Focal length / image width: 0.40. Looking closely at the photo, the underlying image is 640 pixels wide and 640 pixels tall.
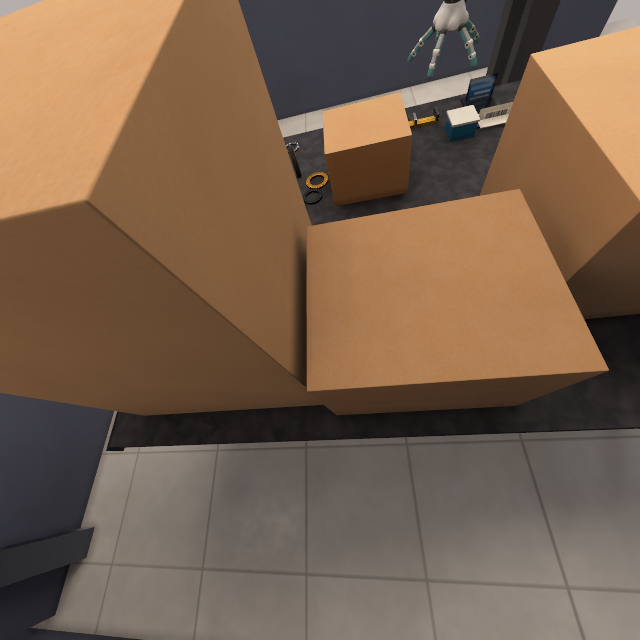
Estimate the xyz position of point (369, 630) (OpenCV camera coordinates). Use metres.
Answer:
(0.194, 1.219, 1.091)

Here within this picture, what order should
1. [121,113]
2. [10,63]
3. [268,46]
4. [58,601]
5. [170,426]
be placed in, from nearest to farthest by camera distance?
[121,113], [10,63], [170,426], [58,601], [268,46]

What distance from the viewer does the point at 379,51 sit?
2.33 meters

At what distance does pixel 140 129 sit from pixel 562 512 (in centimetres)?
170.3

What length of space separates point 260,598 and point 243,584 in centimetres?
9.4

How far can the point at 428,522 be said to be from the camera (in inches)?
47.04

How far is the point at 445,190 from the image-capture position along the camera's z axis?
1.03 meters

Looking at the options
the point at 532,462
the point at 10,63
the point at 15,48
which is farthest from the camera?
the point at 532,462

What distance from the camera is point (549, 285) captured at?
469 millimetres

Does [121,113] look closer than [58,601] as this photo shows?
Yes

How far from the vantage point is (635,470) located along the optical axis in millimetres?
1127

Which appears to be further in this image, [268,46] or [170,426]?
[268,46]

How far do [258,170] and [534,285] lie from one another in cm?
49.8

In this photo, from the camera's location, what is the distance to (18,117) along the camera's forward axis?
0.759ft

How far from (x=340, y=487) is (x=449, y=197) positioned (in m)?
1.33

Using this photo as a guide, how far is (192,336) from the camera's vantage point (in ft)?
1.07

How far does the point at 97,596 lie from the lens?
1.34 m

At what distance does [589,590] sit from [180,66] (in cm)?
182.0

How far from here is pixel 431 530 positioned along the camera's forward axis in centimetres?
118.1

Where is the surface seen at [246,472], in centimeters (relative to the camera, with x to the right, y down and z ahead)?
(-38.0, 78.8, 143.5)

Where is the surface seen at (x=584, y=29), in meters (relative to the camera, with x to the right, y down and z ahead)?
(2.135, -2.345, 2.243)

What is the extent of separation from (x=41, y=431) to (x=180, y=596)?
40.51 inches

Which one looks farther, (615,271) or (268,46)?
(268,46)
